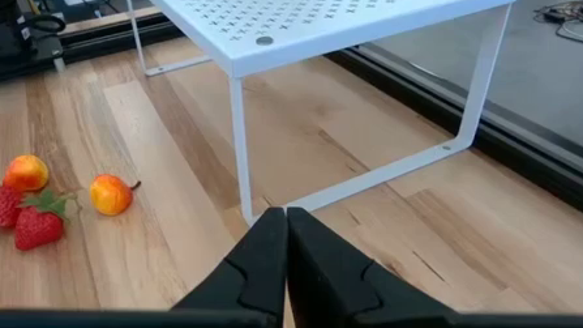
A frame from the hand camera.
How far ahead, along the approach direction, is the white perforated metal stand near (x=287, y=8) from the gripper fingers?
Looks like 20 cm.

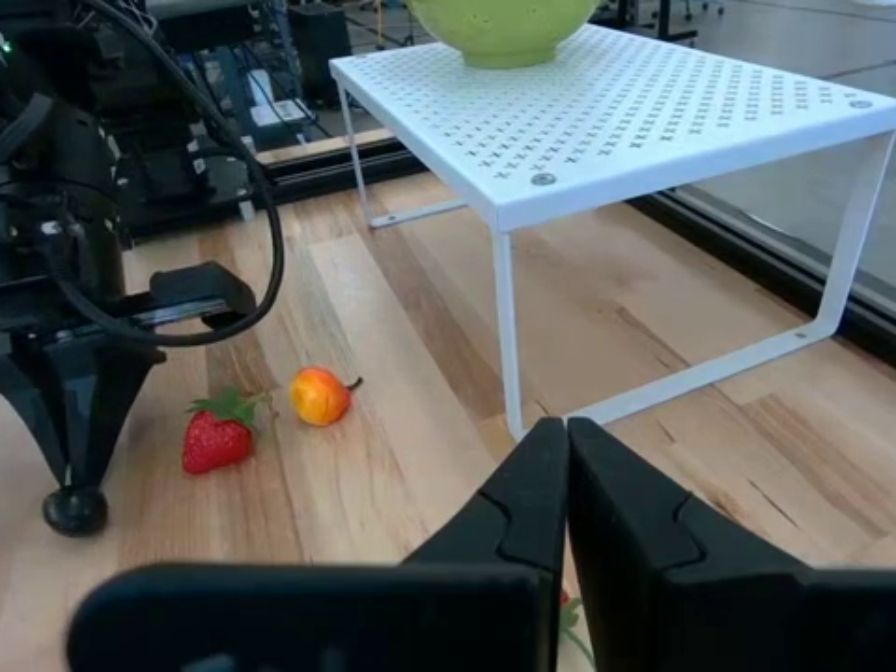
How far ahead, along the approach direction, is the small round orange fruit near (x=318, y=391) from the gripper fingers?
Looks like 20 cm.

